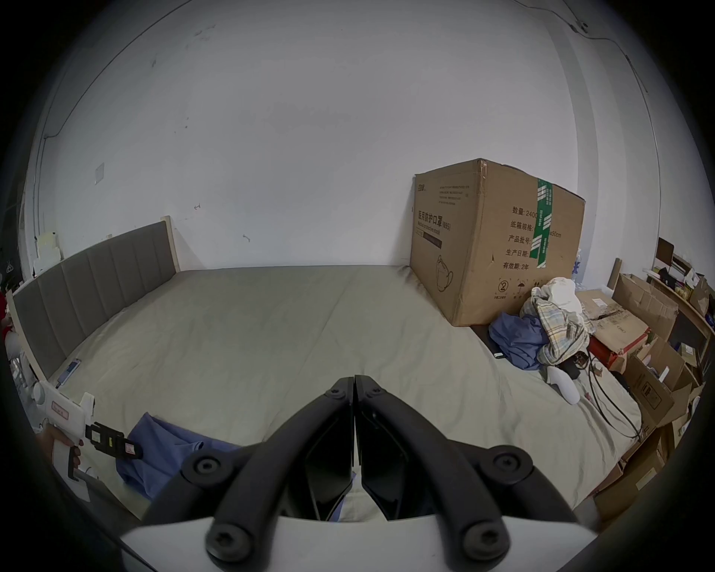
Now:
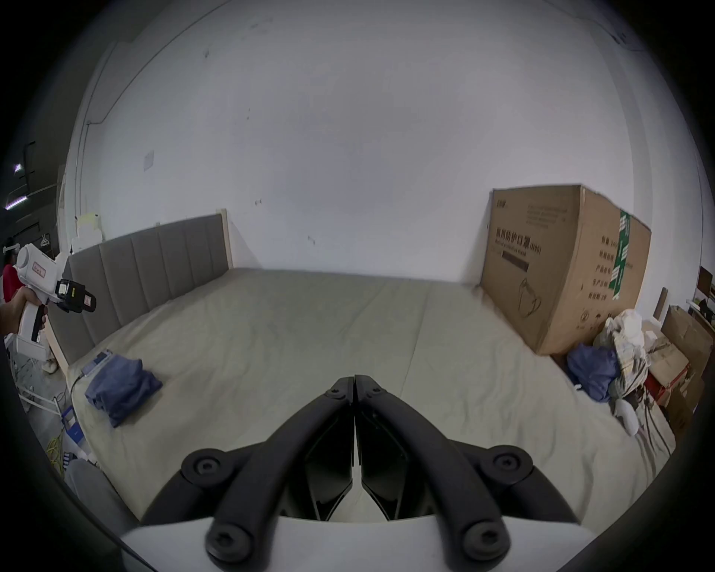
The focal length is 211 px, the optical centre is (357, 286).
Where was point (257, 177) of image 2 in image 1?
[195, 183]
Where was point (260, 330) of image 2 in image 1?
[198, 323]
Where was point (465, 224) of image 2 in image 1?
[389, 209]
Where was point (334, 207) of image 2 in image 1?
[264, 205]
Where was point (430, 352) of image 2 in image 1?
[339, 329]
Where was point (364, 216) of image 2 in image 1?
[291, 211]
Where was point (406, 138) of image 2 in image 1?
[329, 133]
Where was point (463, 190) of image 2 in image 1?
[384, 177]
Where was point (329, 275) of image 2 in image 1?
[264, 269]
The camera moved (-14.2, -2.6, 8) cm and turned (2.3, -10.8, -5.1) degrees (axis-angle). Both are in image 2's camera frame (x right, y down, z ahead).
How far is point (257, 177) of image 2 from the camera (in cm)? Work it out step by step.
Match in image 1: (195, 183)
Lens distortion: too large to triangulate
Depth ≈ 102.3 cm
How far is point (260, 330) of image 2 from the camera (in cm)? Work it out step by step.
Match in image 1: (198, 323)
Lens distortion: too large to triangulate
Depth ≈ 59.5 cm
